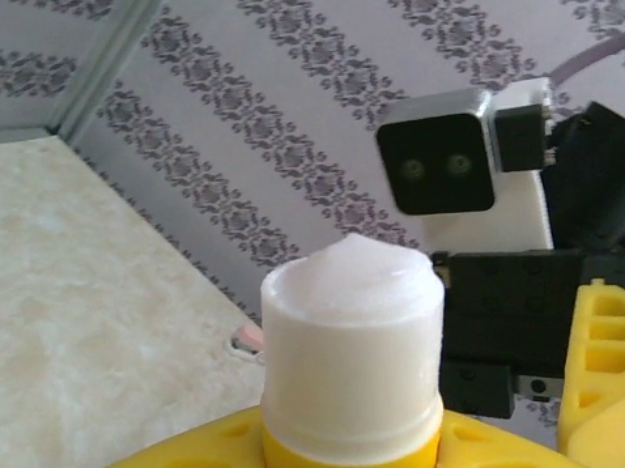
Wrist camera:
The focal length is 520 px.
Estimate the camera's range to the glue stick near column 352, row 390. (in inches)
About 2.4 inches

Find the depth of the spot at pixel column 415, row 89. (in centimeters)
About 67.0 centimeters

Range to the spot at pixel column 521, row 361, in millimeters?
About 198 millimeters

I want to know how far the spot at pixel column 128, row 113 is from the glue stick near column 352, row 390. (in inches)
About 32.0 inches

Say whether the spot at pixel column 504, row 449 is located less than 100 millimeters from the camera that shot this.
Yes

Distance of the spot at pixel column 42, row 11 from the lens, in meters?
About 0.634 meters

